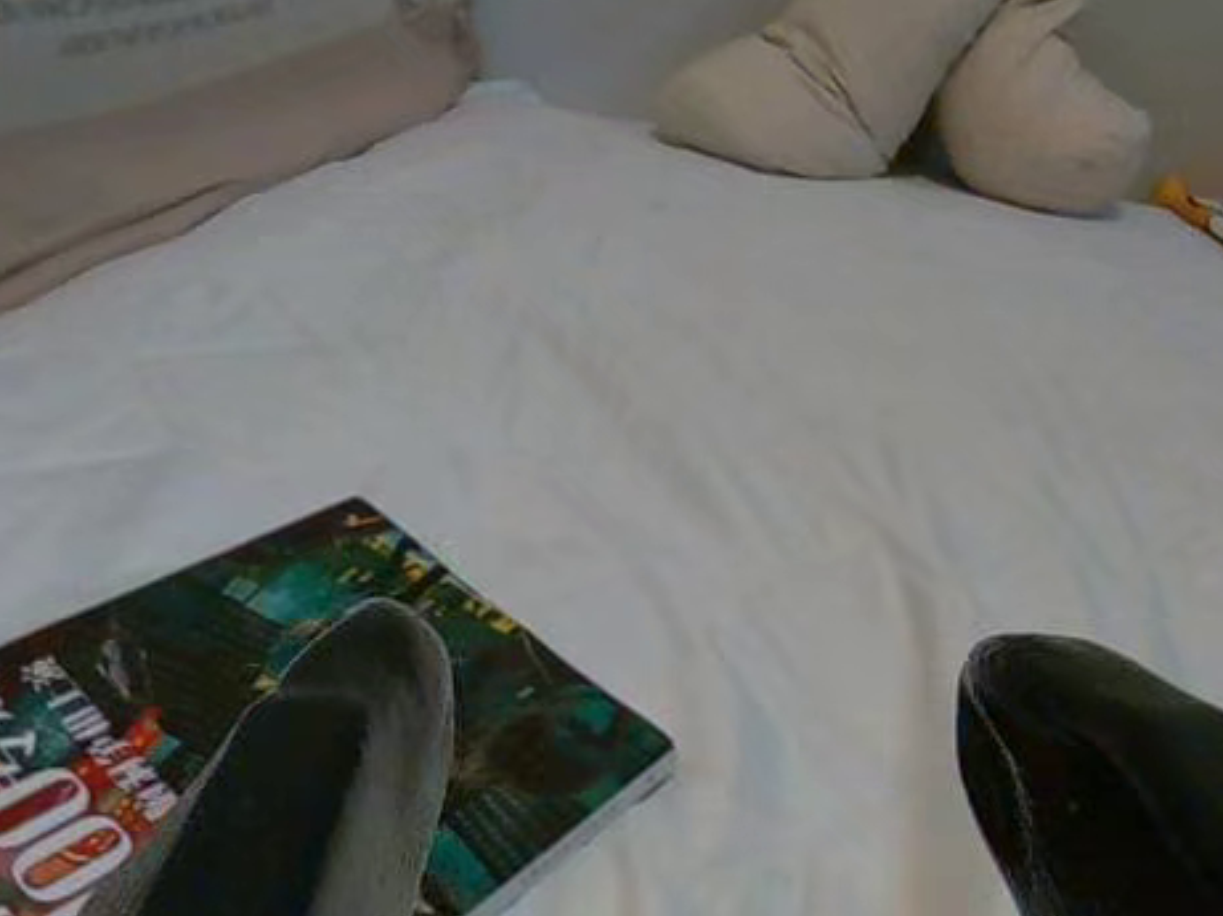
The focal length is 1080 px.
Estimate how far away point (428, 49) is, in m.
1.096
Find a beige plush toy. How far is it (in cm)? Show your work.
Pixel: (898, 25)
Edges: (677, 75), (1091, 75)
Size in the image = 1091 − 677 = 414 px
Physical size ≈ 39.6 cm
Distance from the camera = focal length × physical size / size in the image = 1080 × 39.6 / 414 = 103.3 cm
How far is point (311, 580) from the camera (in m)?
0.340
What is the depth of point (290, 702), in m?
0.078
